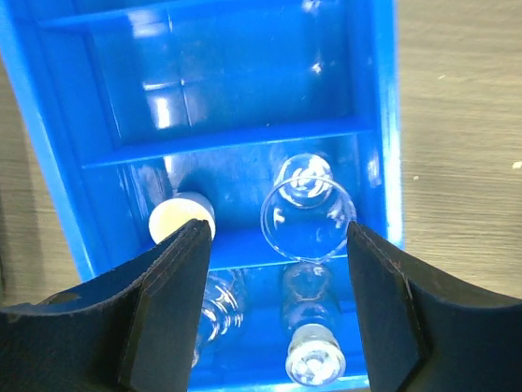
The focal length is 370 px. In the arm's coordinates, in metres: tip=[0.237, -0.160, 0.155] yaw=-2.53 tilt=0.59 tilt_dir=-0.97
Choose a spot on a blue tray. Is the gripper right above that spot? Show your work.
Blue tray: at (166, 75)
Where the gripper would land: (278, 156)
Error right in the picture ≈ -0.082 m
Error up in the picture ≈ 0.060 m
Picture right, in the arm's axes = (cos(yaw), sin(yaw)) = (cos(-2.53), sin(-2.53)) = (-0.819, -0.574)
Picture up, in the arm's axes = (-sin(yaw), cos(yaw)) = (0.574, -0.819)
Move = error right × picture right + error up × picture up = -0.082 × (-0.819, -0.574) + 0.060 × (0.574, -0.819) = (0.102, -0.002) m
New position = tip + move = (0.237, -0.160) + (0.102, -0.002) = (0.339, -0.162) m
Distance to move = √(0.102² + (-0.002)²) = 0.102 m
Lined up (within 0.02 m)? 0.102 ≥ 0.02, so no
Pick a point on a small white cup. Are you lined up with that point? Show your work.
Small white cup: at (186, 206)
Where the gripper would land: (278, 156)
Error right in the picture ≈ -0.065 m
Error up in the picture ≈ -0.028 m
Picture right, in the arm's axes = (cos(yaw), sin(yaw)) = (cos(-2.53), sin(-2.53)) = (-0.819, -0.574)
Picture up, in the arm's axes = (-sin(yaw), cos(yaw)) = (0.574, -0.819)
Move = error right × picture right + error up × picture up = -0.065 × (-0.819, -0.574) + (-0.028) × (0.574, -0.819) = (0.037, 0.060) m
New position = tip + move = (0.237, -0.160) + (0.037, 0.060) = (0.274, -0.100) m
Distance to move = √(0.037² + 0.060²) = 0.070 m
Lined up (within 0.02 m)? 0.070 ≥ 0.02, so no
